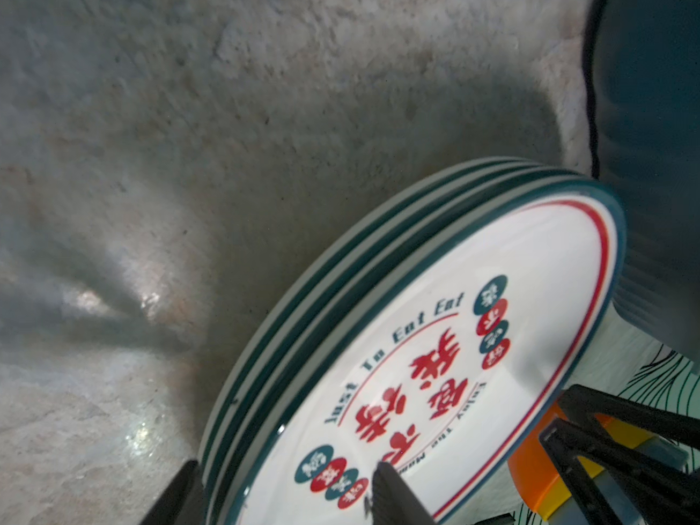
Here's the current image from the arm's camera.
What's the camera's distance to point 432,337? -> 149 mm
Say the depth of point 574,472. -> 188 mm
At what distance from the camera does point 559,228 appear? -> 141 mm
how far away is point 657,124 from the camera in this shot -> 156 mm
